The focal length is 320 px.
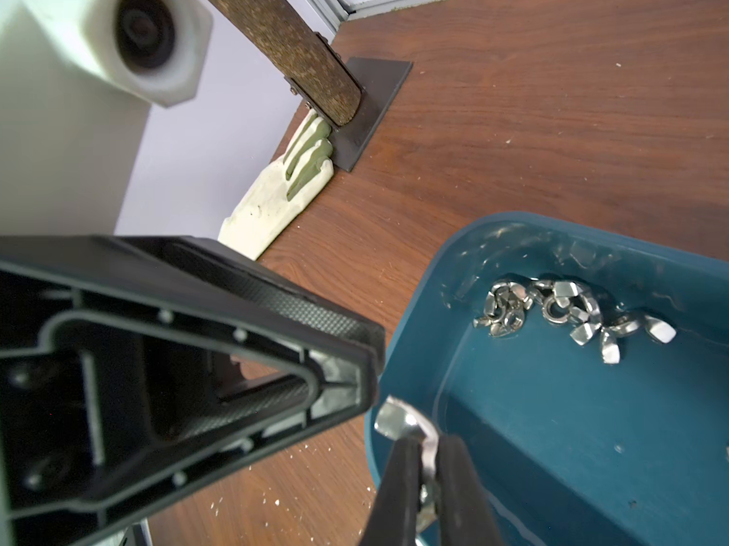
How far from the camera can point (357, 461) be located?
264 mm

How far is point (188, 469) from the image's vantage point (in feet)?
0.289

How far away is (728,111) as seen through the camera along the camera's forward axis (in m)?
0.166

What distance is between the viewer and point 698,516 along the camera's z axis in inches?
4.92

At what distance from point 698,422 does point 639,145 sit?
165 mm

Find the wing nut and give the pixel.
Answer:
(400, 422)

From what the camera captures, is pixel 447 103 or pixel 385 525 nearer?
pixel 385 525

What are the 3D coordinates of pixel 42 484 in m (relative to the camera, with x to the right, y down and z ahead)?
(-0.069, 0.043, 0.082)

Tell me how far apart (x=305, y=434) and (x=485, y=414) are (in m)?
0.159

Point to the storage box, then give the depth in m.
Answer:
[586,434], 0.163 m

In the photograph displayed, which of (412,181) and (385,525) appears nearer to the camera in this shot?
(385,525)

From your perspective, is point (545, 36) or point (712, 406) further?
point (545, 36)

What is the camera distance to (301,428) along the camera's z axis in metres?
0.087

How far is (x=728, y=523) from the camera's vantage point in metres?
0.118

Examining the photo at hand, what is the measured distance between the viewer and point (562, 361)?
0.182 m

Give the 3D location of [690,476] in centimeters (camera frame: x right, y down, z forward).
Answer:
(15.6, 9.1, 13.0)

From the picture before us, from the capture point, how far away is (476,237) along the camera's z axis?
0.191 metres

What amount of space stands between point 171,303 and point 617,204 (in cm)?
24.5

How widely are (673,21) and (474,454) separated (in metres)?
0.324
